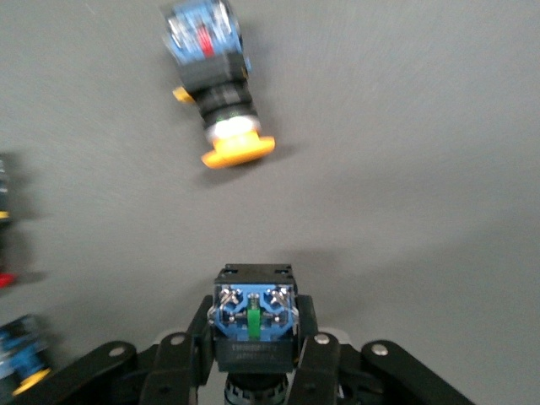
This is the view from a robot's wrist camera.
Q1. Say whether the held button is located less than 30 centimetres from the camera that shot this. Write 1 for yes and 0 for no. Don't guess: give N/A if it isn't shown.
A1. 1

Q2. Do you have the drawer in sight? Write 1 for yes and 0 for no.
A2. 0

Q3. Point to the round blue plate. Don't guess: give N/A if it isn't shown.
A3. N/A

